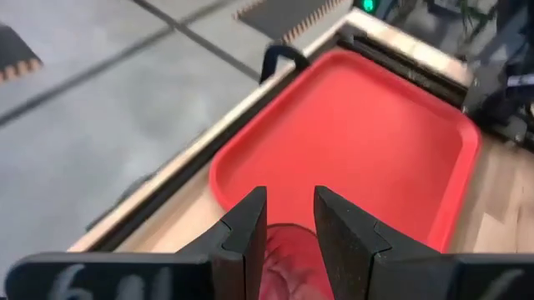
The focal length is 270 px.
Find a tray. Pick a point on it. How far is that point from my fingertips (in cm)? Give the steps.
Where the fingertips would meet: pixel (294, 199), depth ~ 11.0 cm
Tray: pixel (355, 133), depth ~ 50.9 cm
Forward = object depth - fingertip depth = 50.9 - 11.0 = 39.9 cm
Right of the fingertips ~ 15.2 cm
Down from the fingertips ~ -5.4 cm
Total distance = sqrt(forward**2 + right**2 + down**2) = sqrt(39.9**2 + 15.2**2 + (-5.4)**2) = 43.0 cm
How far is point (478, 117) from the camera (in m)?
0.550
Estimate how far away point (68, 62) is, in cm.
163.8
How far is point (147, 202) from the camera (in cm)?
37.6
